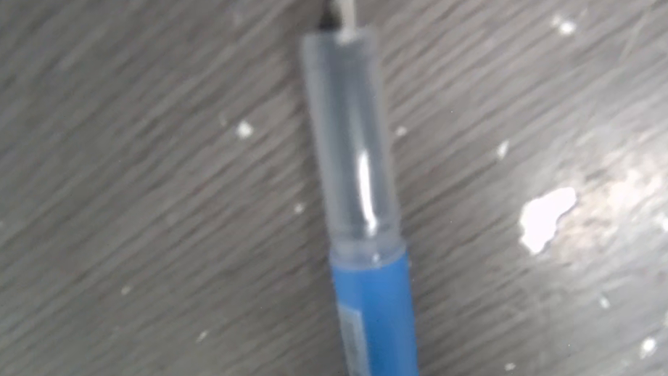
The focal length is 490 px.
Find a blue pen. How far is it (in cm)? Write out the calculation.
Pixel: (372, 292)
Edges: (332, 275), (408, 264)
Size in the image = sqrt((408 - 332)^2 + (275 - 264)^2) = 77 px
Actual size ≈ 1.2 cm
Depth = focal length * actual size / size in the image = 490 * 1.2 / 77 = 7.6 cm
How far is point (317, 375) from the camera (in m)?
0.090
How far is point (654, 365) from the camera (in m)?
0.087
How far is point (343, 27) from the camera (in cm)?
7.0
